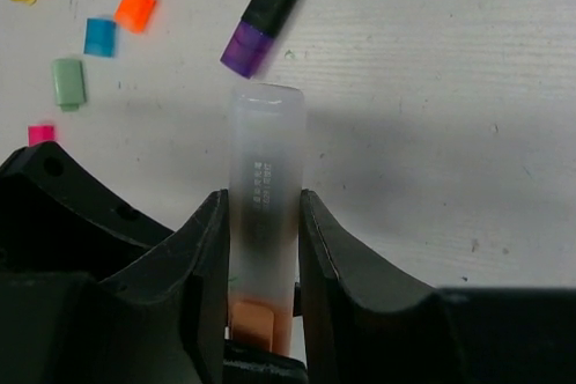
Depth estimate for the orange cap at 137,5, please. Approximately 347mm
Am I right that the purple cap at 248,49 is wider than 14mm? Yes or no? Yes
